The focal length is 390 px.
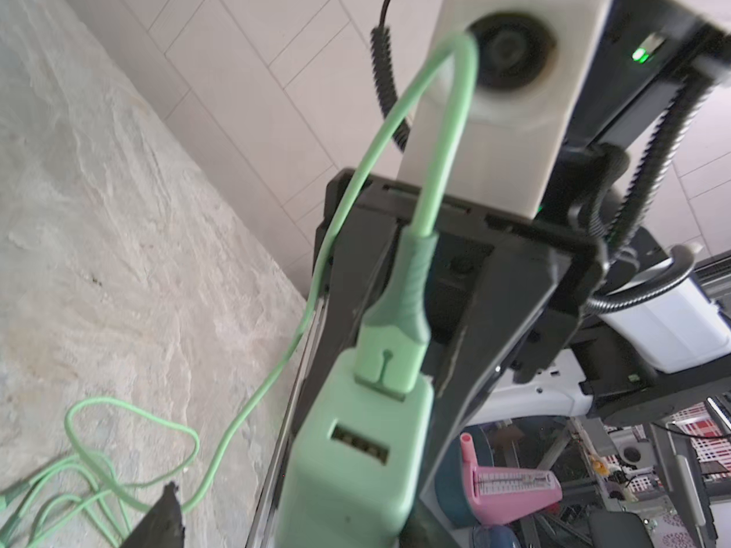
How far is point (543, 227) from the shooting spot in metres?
0.146

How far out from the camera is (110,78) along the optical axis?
50.7 cm

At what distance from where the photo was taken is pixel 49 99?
0.402 m

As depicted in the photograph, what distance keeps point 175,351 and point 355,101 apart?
1.452ft

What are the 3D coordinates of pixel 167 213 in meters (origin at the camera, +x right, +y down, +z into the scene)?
(-0.272, -0.076, 0.490)

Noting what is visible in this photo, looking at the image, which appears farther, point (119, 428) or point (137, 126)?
point (137, 126)

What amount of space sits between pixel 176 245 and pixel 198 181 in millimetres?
147

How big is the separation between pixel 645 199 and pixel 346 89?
520mm

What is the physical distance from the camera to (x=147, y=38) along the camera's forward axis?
1.838 feet

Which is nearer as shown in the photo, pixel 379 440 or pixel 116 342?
pixel 379 440

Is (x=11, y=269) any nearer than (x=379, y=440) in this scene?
No

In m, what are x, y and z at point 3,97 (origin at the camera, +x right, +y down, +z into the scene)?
(-0.386, -0.178, 0.352)

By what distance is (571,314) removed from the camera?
6.17 inches

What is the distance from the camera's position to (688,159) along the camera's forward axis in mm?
662

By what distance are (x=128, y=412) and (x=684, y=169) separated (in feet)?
2.614

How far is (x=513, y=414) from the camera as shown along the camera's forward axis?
17.59 inches

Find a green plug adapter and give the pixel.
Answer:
[345,492]

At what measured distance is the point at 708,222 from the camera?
0.706 metres
